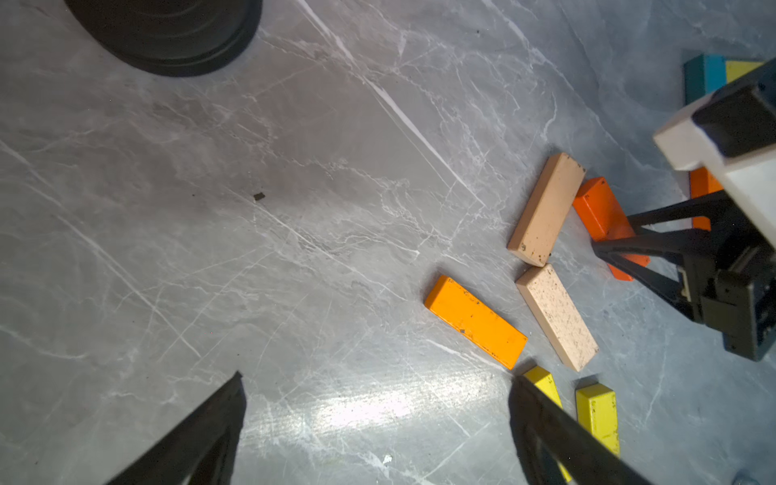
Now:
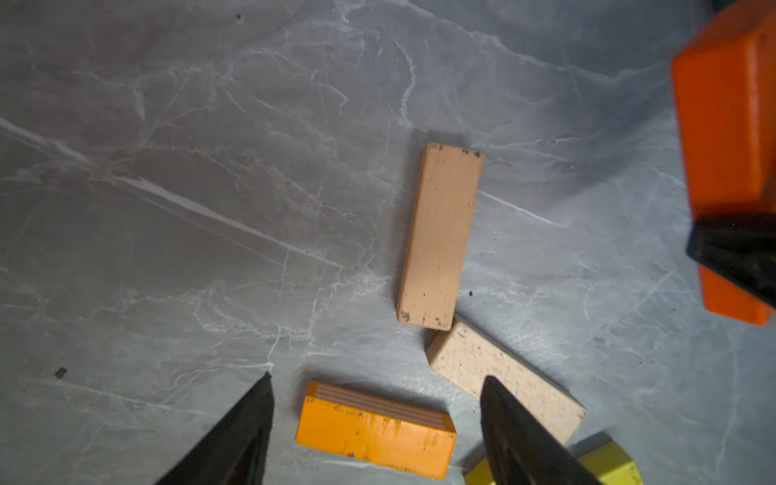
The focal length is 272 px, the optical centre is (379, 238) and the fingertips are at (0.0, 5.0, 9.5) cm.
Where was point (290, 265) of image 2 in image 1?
[454, 190]
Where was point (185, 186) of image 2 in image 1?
[409, 109]
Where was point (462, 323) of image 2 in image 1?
[550, 265]
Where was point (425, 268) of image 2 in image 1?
[542, 222]
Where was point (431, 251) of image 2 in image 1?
[547, 213]
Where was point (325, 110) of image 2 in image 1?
[505, 108]
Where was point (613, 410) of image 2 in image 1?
[603, 362]
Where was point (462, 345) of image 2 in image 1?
[548, 278]
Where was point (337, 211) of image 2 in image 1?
[493, 169]
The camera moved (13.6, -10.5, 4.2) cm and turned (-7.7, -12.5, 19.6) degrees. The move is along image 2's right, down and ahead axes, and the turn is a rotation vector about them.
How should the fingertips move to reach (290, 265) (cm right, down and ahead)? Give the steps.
In image 1: (454, 190)
Lens distortion: small
Corrected for the turn = (454, 190) rotated by (7.7, 12.5, -19.6) degrees = (496, 109)
Shift in x = 496 - 290 = 206 px
Pixels from centre = 496 - 379 = 117 px
Depth = (focal length * move right - pixels from centre * move ahead) / shift = (272 * 13.6 - 117 * 4.2) / 206 = (3699.2 - 491.4) / 206 = 3207.8 / 206 = 15.6 cm
Right of the camera = (x - centre x) * depth / focal length = (290 - 379) * 15.6 / 272 = -5.1 cm
Down from the camera = (y - centre y) * depth / focal length = (265 - 238) * 15.6 / 272 = 1.5 cm
From the fingertips = (right, down, depth) - fingertips = (-5.1, 1.5, 15.6) - (0.0, 5.0, 9.5) = (-5.1, -3.5, 6.1) cm
Between the fingers? no
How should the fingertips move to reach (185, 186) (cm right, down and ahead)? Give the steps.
In image 1: (409, 109)
Lens distortion: small
Corrected for the turn = (409, 109) rotated by (7.7, 12.5, -19.6) degrees = (417, 43)
Shift in x = 417 - 185 = 232 px
Pixels from centre = 417 - 379 = 38 px
Depth = (focal length * move right - pixels from centre * move ahead) / shift = (272 * 13.6 - 38 * 4.2) / 232 = (3699.2 - 159.6) / 232 = 3539.6 / 232 = 15.3 cm
Right of the camera: about -10.9 cm
Down from the camera: about -2.7 cm
From the fingertips = (right, down, depth) - fingertips = (-10.9, -2.7, 15.3) - (0.0, 5.0, 9.5) = (-10.9, -7.7, 5.8) cm
Between the fingers? no
